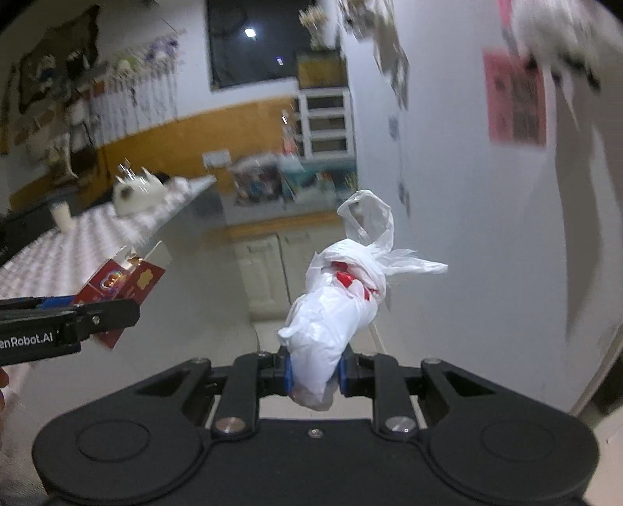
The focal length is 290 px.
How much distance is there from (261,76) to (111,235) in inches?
54.93

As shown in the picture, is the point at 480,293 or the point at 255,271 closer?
the point at 480,293

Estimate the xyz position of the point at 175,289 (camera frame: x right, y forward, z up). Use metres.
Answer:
(-0.322, 0.598, -0.040)

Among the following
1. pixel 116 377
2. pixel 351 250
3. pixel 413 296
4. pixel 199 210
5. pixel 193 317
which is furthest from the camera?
pixel 199 210

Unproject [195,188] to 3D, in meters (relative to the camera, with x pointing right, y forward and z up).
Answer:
(-0.387, 0.825, 0.259)

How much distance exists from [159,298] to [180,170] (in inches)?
53.98

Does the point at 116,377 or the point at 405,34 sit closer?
the point at 116,377

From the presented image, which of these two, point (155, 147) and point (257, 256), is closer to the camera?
point (257, 256)

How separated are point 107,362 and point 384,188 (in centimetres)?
82.2

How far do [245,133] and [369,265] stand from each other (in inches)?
65.54

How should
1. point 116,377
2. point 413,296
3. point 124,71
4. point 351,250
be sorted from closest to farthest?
point 351,250
point 116,377
point 413,296
point 124,71

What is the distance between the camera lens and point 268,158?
4.574ft

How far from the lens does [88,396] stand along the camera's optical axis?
0.860 ft

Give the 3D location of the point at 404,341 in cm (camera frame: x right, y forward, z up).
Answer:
(26.3, 85.0, -21.4)

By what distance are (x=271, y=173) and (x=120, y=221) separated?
0.813 m

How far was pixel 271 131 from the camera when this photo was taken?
1.547 m

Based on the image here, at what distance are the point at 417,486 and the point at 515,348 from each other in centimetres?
38.6

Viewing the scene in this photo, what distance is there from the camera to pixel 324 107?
1.035 metres

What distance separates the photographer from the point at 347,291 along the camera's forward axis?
0.462 feet

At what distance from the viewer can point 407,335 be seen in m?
0.822

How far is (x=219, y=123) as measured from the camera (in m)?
1.493

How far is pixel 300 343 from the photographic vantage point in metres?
0.110

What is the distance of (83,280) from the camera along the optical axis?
1.166 ft
